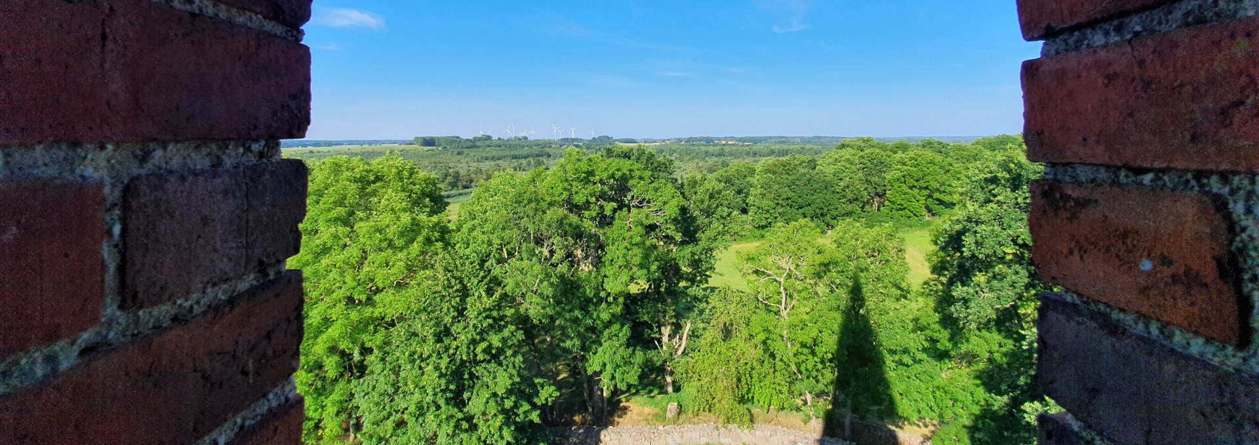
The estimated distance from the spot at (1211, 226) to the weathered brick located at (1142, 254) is 4 cm.
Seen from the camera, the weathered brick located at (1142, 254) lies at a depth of 37 cm.
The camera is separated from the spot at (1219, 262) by 36 cm.
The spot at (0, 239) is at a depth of 34 cm.
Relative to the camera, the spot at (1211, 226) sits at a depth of 36 cm.
